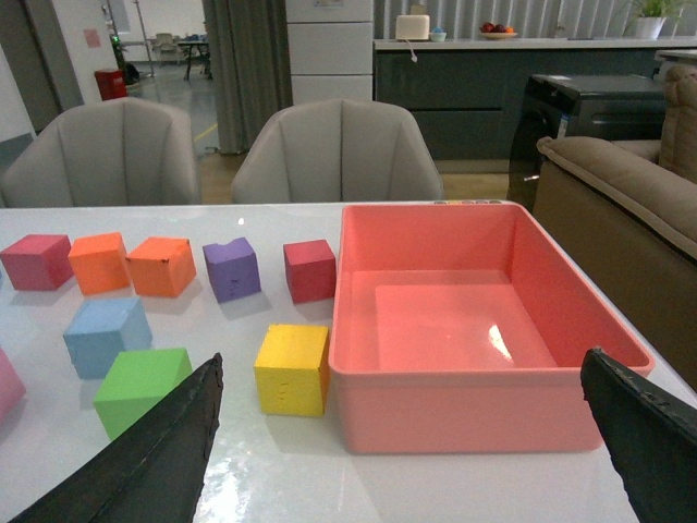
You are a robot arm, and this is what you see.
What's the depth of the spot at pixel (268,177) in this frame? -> Close to 101 centimeters.
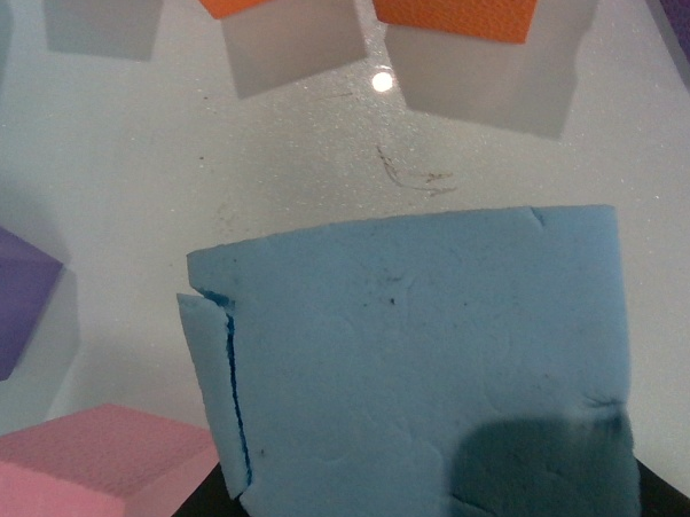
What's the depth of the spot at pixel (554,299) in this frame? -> Close to 6 centimeters.
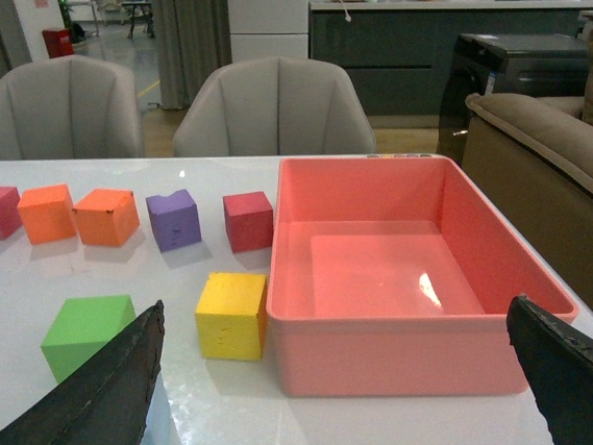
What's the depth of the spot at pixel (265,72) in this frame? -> Close to 105 centimeters.
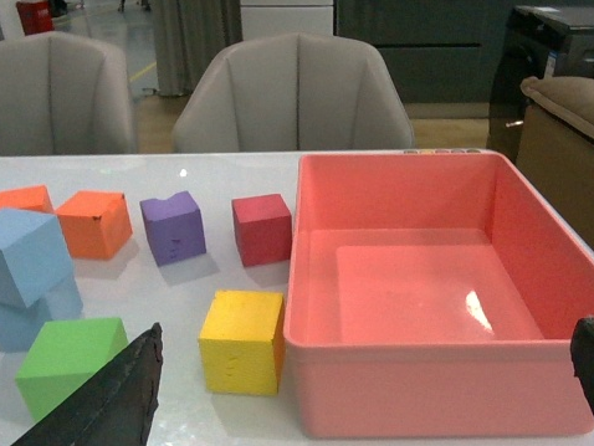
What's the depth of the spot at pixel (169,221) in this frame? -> Close to 57 centimeters.
